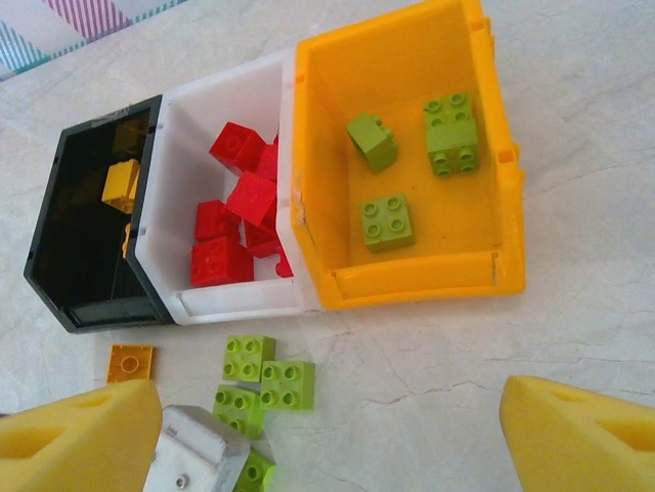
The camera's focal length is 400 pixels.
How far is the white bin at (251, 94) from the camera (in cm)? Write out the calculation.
Physical size ≈ 18.4 cm
Edges: (207, 77), (232, 319)
Size in pixels = sqrt((232 - 207)^2 + (319 - 77)^2) = 243 px
Depth = focal length * physical size / size in pixels = 400 * 18.4 / 243 = 30.3 cm
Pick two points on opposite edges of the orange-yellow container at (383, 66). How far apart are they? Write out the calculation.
Physical size ≈ 12.2 cm
Edges: (292, 162), (513, 143)
Size in pixels = sqrt((513 - 292)^2 + (162 - 143)^2) = 222 px
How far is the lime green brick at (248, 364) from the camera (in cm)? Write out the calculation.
Physical size ≈ 3.1 cm
Edges: (247, 381), (251, 336)
Size in pixels = sqrt((251 - 247)^2 + (381 - 336)^2) = 45 px
Depth = focal length * physical size / size in pixels = 400 * 3.1 / 45 = 27.6 cm
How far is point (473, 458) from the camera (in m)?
0.228
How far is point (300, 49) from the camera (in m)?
0.276
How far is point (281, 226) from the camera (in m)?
0.235
